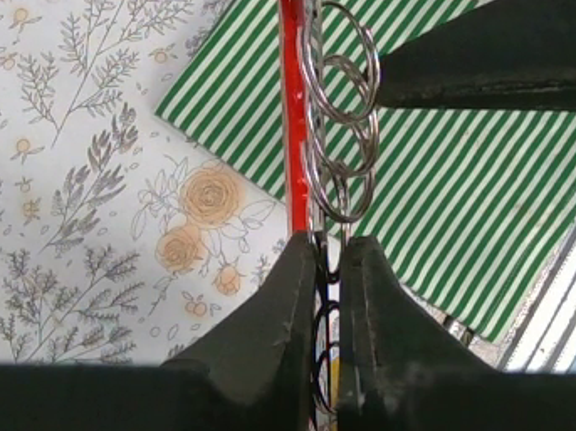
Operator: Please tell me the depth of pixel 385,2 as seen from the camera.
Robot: 44 cm.
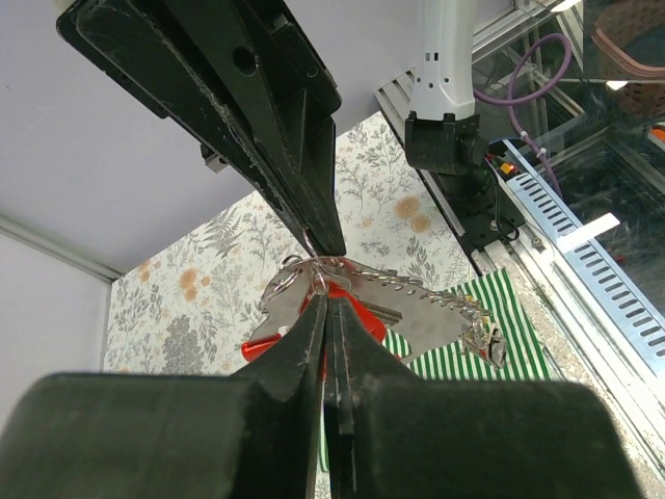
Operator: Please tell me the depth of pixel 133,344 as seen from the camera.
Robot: 78 cm.
